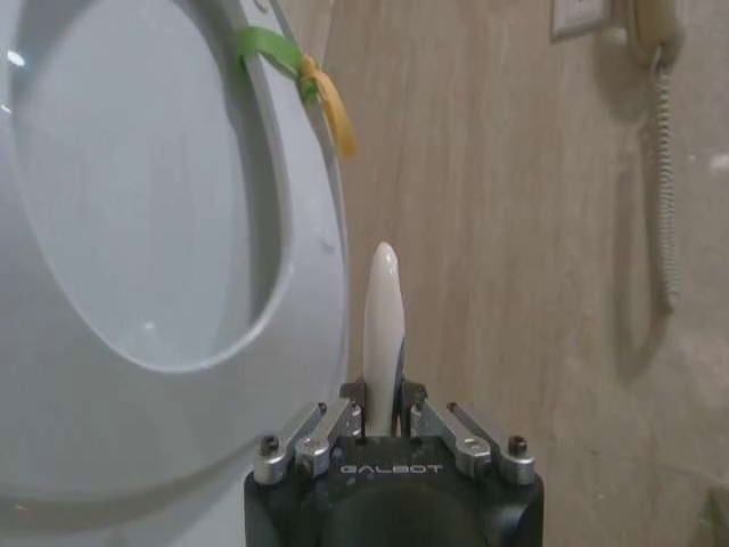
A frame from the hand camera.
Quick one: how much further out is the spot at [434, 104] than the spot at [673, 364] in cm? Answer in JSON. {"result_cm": 28.6}
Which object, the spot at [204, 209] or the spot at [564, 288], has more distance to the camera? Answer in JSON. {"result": "spot at [564, 288]"}
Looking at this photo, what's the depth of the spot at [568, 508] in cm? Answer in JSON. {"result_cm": 50.5}
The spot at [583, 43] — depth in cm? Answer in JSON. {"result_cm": 64.0}
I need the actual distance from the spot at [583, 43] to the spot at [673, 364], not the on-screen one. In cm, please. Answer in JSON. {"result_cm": 42.5}
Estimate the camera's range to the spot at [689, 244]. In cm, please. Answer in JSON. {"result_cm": 50.1}
